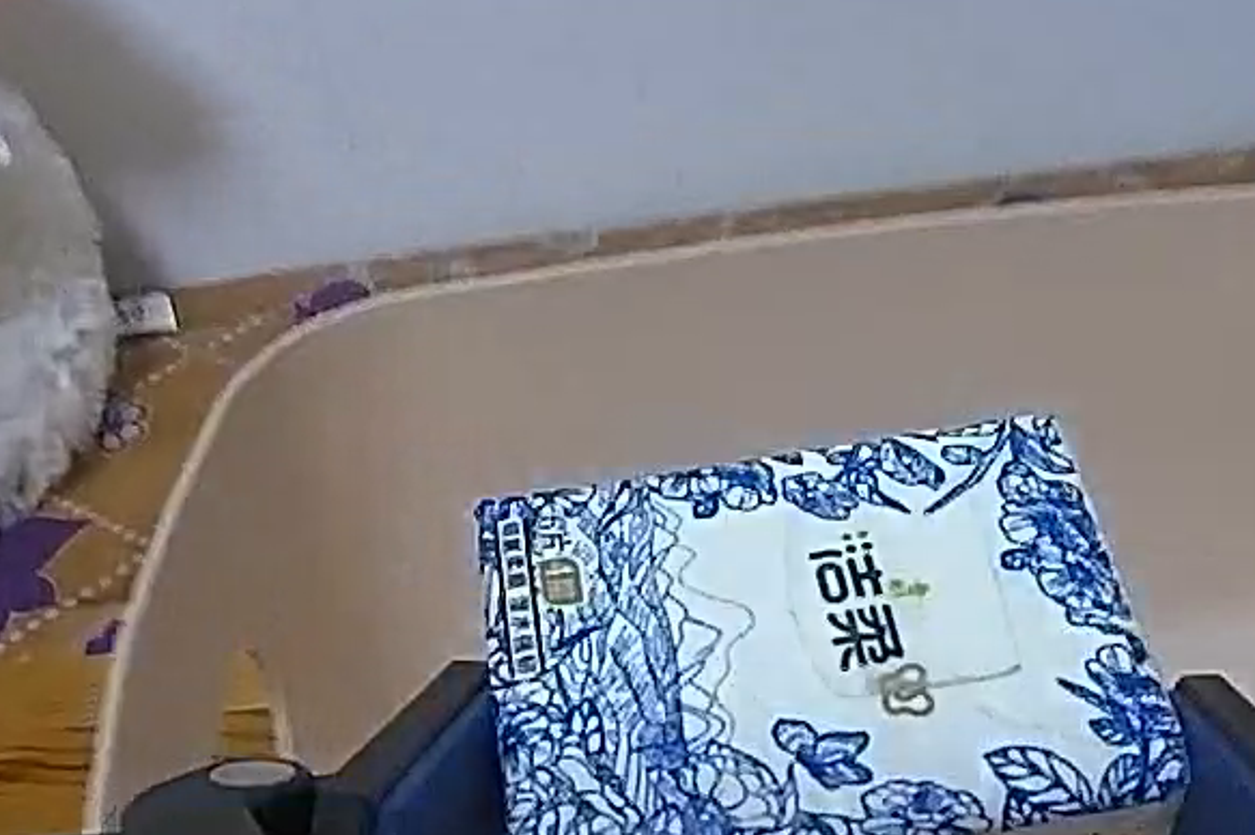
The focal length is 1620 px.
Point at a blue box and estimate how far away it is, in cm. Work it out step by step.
Location: (821, 685)
Edge pixels: (500, 741), (1139, 639)
Span in the image = √((1139 - 500)² + (741 - 639)²) = 647 px
Physical span ≈ 5.8 cm
Distance = focal length × physical span / span in the image = 1620 × 5.8 / 647 = 14.5 cm
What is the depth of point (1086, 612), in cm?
14.6
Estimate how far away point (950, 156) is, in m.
0.60
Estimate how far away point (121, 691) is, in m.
0.21
